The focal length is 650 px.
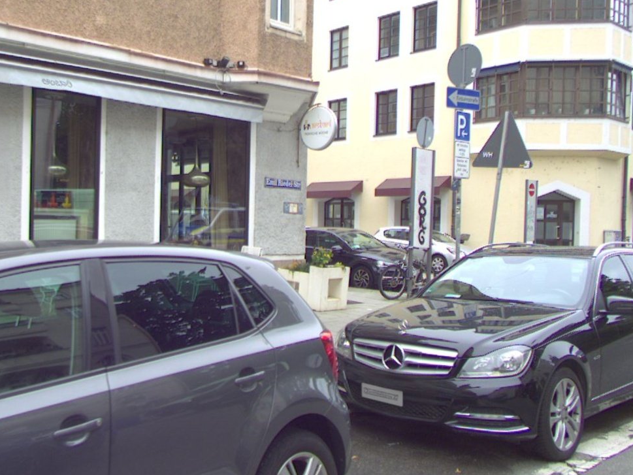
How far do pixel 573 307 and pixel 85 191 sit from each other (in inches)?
279

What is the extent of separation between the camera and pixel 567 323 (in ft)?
16.7

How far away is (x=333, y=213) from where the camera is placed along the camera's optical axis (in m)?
31.4

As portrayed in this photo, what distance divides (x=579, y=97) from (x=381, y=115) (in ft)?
25.4

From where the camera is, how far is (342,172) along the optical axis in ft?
99.7

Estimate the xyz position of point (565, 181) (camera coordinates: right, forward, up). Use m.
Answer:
(8.50, 25.01, 1.88)

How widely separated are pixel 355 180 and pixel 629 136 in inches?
398

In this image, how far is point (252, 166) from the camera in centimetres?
1184

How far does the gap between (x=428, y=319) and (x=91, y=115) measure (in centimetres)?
659

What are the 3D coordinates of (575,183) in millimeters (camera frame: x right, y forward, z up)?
(8847, 25022, 1809)

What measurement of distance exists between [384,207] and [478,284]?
21.9 meters

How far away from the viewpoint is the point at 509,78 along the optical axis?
25.0 m

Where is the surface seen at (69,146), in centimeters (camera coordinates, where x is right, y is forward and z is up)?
(-386, 965, 139)

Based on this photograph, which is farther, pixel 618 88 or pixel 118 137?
pixel 618 88

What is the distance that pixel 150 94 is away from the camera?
31.7ft

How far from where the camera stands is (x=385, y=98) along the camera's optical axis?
29.2 meters

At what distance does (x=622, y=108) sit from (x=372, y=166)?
919cm

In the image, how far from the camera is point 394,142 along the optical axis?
1124 inches

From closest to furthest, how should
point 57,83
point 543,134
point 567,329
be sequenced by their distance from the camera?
point 567,329
point 57,83
point 543,134

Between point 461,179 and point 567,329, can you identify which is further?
point 461,179

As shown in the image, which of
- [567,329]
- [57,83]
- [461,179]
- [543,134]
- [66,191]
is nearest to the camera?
[567,329]

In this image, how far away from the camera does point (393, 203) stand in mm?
28625

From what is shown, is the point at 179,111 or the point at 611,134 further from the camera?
the point at 611,134
